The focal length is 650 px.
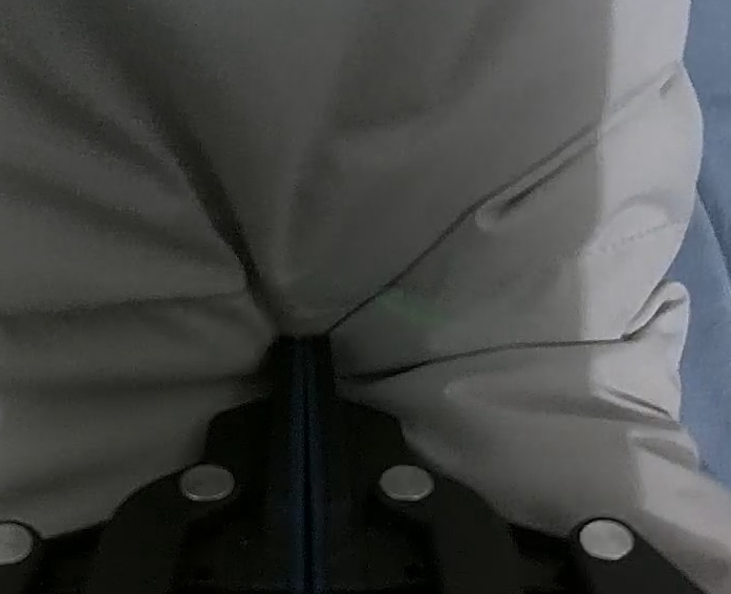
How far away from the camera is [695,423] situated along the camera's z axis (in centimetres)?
14.7

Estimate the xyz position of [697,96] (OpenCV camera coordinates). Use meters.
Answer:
(0.106, -0.058, 0.178)

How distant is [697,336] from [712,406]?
1.9 cm

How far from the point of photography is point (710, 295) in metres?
0.16

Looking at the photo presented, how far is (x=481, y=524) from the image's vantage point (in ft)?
0.25

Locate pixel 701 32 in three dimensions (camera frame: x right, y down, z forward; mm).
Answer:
(116, -83, 185)

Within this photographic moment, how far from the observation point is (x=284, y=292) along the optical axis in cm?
11.0

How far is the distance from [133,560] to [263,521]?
0.060 ft

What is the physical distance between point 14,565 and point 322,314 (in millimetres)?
67

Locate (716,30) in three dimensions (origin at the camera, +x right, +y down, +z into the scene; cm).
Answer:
(12.3, -8.4, 18.6)

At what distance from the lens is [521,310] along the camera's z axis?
0.11 meters

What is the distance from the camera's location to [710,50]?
0.600 ft

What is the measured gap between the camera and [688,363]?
0.15 meters

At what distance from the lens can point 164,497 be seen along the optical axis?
75 mm

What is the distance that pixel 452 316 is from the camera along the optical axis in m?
0.11
